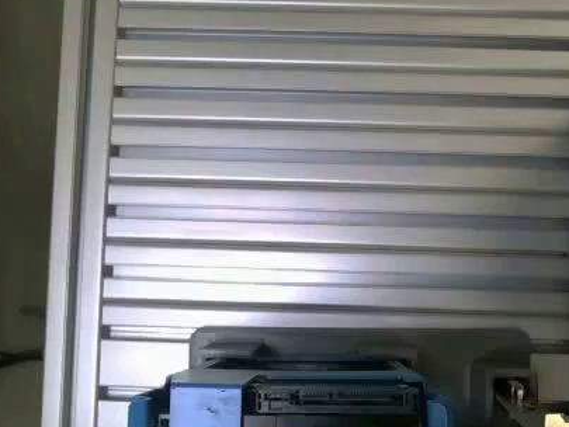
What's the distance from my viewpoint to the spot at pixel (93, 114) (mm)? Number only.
387
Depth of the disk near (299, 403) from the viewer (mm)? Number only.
197
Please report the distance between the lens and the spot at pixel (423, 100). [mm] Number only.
364
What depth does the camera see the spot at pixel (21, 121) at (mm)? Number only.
1322
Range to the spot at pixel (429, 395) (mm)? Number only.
199
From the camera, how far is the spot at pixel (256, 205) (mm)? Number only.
366
